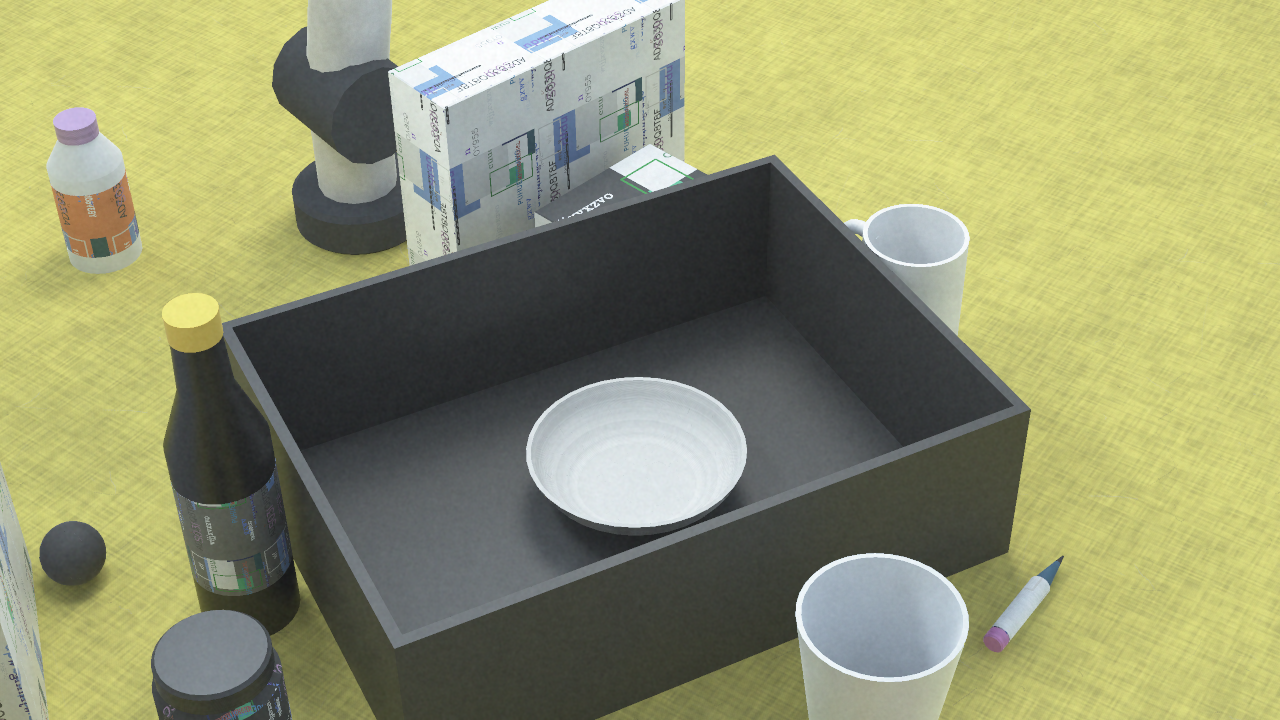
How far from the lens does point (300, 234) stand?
4.851 ft

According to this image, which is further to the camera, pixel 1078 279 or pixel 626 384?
pixel 1078 279

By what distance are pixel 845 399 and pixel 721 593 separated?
0.262 meters

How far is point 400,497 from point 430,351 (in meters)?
0.103

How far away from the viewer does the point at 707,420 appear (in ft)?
4.178

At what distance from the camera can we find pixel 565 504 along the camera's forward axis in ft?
4.026

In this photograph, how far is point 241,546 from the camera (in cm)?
111.4

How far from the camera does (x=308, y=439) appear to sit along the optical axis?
4.219ft

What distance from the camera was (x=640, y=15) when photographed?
138.4cm

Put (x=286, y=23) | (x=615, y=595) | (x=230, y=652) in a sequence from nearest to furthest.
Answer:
(x=230, y=652), (x=615, y=595), (x=286, y=23)

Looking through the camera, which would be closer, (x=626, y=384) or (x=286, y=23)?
(x=626, y=384)

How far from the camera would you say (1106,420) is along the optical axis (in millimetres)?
1307

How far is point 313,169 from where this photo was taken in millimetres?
1484

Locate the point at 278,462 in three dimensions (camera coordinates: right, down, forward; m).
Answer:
(-0.215, 0.061, 1.154)

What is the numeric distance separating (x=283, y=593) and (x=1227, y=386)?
2.141 feet

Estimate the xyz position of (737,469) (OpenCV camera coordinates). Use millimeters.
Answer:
(62, 69, 1226)

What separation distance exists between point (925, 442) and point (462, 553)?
0.991 feet
